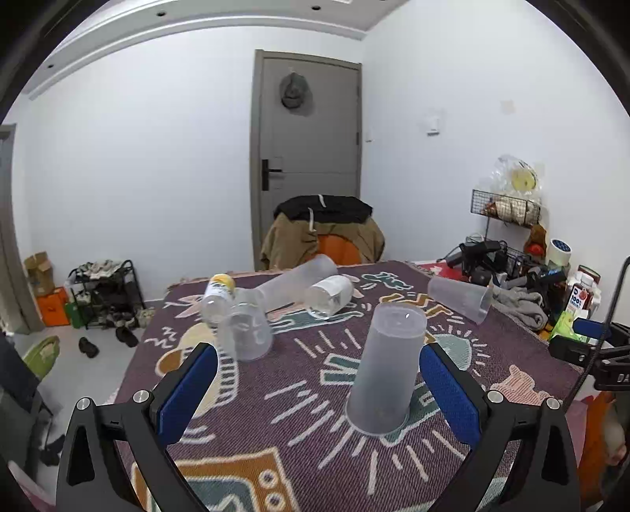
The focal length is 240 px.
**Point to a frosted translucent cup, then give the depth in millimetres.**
<384, 366>, 208 mm

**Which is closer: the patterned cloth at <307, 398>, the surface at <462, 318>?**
patterned cloth at <307, 398>

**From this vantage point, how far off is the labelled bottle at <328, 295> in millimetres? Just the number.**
451

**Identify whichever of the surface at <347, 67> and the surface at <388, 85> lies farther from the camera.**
surface at <347, 67>

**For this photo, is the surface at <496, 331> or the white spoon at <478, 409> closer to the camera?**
white spoon not visible

